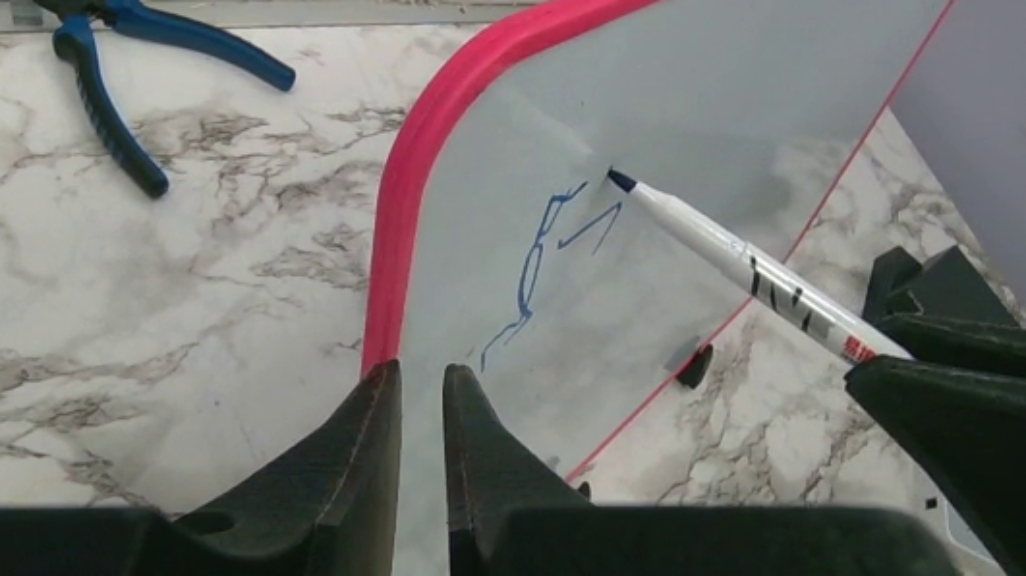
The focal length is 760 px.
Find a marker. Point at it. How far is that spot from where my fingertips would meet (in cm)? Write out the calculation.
Where the fingertips would meet: pixel (422, 382), depth ≈ 14.9 cm
Marker: pixel (769, 281), depth ≈ 17.5 cm
Forward = object depth − fingertip depth = 17.5 − 14.9 = 2.6 cm
Right of the fingertips ≈ 7.9 cm
Down from the fingertips ≈ -2.0 cm
Straight-line distance = √(forward² + right² + down²) = √(2.6² + 7.9² + (-2.0)²) = 8.6 cm
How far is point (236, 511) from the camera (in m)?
0.078
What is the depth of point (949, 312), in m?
0.575
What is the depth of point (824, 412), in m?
0.541
